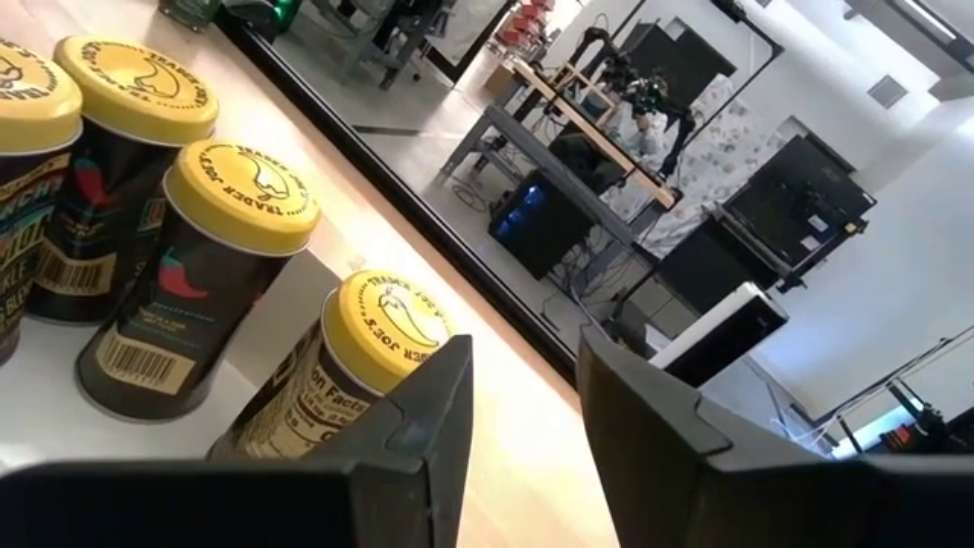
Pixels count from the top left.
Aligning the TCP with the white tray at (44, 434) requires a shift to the left.
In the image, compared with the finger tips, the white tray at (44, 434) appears lower.
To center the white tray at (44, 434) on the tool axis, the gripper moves 0.167 metres to the left and 0.060 metres down.
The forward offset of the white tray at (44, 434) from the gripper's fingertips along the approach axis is 0.047 metres.
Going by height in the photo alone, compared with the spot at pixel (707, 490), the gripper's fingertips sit higher.
